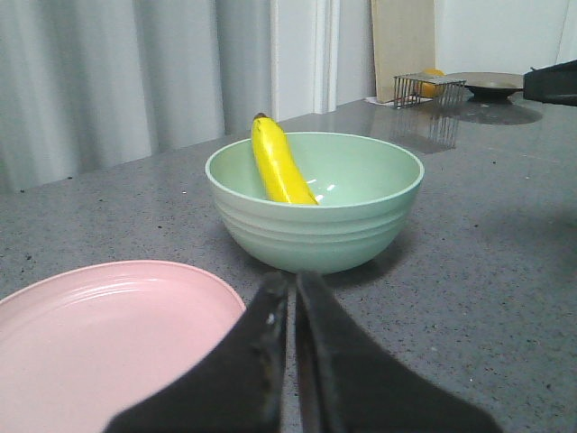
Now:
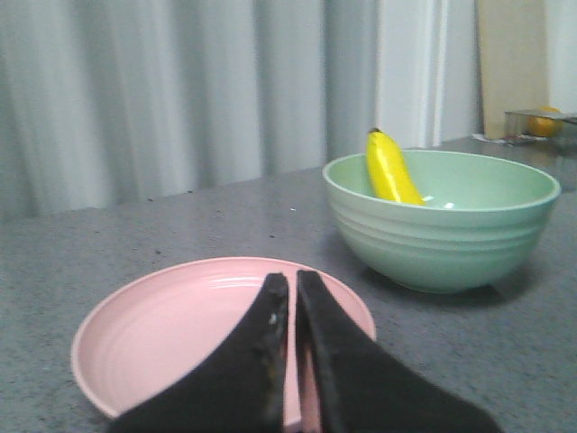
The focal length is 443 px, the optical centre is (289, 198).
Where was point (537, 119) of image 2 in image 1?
[422, 83]
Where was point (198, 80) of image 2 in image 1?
[67, 52]
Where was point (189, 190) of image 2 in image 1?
[69, 176]
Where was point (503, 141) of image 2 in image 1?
[393, 103]
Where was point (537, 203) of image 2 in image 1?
[402, 192]
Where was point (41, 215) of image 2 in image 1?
out of view
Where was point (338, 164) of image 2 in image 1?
[222, 153]
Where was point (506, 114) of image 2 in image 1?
[395, 78]
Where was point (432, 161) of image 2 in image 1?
[316, 142]
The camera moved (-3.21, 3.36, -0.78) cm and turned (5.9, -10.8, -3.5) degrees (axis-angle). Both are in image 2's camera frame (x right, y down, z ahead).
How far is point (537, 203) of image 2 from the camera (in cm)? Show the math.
In image 1: (402, 192)
Lens distortion: small
With the camera's turn undone = (402, 192) rotated by (-5.9, 10.8, 3.5) degrees = (496, 249)
Disparity in y = 249 − 203 = 46 px
Pixels from centre = 249 − 198 = 51 px
Depth = (focal length × move down − pixels from centre × move ahead) / disparity = (443 × 3.36 − 51 × (-0.78)) / 46 = (1488.48 − (-39.78)) / 46 = 1528.26 / 46 = 33.2 cm
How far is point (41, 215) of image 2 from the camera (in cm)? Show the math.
In image 1: out of view, so can't triangulate
Estimated depth ≈ 61.7 cm
